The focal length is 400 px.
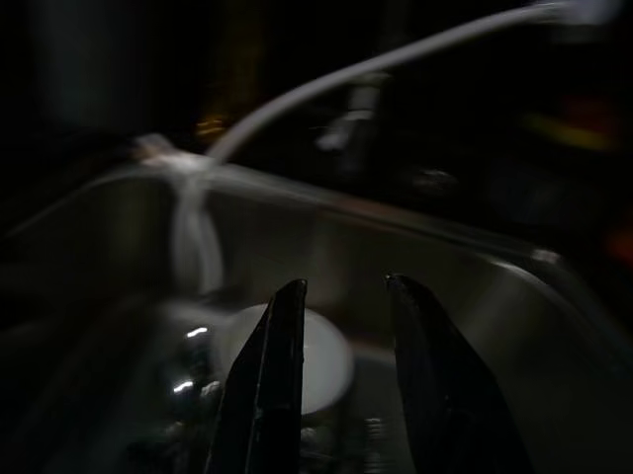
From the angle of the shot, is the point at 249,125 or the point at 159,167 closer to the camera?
the point at 249,125

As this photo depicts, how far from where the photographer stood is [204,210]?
42.7 cm

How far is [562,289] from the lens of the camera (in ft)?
1.328

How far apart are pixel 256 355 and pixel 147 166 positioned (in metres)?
0.406

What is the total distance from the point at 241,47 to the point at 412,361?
411mm

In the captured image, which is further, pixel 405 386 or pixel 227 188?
pixel 227 188

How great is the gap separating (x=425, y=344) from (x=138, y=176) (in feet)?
1.331

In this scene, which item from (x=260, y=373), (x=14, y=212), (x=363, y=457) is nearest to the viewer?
(x=260, y=373)

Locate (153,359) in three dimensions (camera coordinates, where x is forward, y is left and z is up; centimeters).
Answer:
(43.0, 17.5, -14.5)

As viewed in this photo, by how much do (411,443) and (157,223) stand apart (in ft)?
1.320

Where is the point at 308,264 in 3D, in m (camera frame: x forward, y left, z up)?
(0.443, 0.007, -0.040)

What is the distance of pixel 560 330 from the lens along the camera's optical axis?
1.237 ft

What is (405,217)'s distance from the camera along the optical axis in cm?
43.5

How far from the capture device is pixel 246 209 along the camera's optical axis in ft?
1.414

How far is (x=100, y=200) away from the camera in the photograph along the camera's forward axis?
385mm

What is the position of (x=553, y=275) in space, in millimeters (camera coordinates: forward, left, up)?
(425, -261, -51)

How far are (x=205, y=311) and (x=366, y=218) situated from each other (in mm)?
223

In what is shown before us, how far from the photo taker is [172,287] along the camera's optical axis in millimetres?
468

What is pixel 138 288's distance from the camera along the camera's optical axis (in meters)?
0.449

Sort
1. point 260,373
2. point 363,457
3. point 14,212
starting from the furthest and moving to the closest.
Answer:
1. point 363,457
2. point 14,212
3. point 260,373

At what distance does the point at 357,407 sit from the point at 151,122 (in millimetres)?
383

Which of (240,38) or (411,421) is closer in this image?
(411,421)

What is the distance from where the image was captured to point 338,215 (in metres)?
0.427
